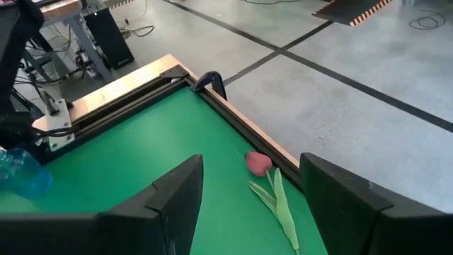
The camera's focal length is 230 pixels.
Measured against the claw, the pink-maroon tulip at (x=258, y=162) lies right.
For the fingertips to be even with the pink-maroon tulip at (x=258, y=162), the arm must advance 219 millimeters.
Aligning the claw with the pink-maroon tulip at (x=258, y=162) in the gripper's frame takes 40 millimeters right and 123 millimeters down.
